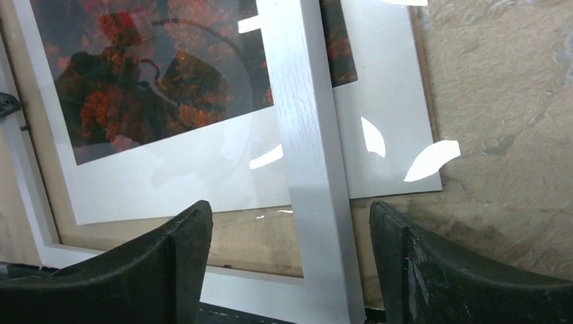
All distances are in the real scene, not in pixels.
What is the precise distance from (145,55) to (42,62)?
133 millimetres

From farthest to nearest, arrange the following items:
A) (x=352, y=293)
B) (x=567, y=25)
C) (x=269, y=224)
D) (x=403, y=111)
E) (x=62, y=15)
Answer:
(x=62, y=15), (x=269, y=224), (x=352, y=293), (x=403, y=111), (x=567, y=25)

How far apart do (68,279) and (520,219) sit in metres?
0.140

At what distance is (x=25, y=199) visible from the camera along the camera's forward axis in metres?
0.332

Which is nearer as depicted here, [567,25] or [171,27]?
[567,25]

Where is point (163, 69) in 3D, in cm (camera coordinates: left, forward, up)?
(7.4, 21.0, 5.6)

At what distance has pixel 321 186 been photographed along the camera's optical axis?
0.154 m

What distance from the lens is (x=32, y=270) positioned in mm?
384

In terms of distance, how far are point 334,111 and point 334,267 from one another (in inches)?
2.82

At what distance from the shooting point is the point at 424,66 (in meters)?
0.131

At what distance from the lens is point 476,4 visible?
0.390 feet

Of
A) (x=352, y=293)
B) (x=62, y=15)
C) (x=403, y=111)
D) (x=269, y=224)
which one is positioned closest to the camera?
(x=403, y=111)

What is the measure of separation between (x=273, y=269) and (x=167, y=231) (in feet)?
0.320

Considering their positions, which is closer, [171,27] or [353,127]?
[353,127]

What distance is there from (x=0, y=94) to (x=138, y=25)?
184 millimetres

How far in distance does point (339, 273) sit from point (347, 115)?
0.072 meters

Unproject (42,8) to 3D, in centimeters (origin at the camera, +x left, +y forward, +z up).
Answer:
(18.9, 27.1, 11.9)

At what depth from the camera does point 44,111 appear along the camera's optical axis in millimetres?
300

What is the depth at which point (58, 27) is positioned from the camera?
10.40 inches

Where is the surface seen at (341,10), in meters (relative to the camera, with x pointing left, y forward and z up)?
(-0.023, 0.144, 0.063)

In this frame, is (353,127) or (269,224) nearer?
(353,127)

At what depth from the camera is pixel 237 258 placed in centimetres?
20.6

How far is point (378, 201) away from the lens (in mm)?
145
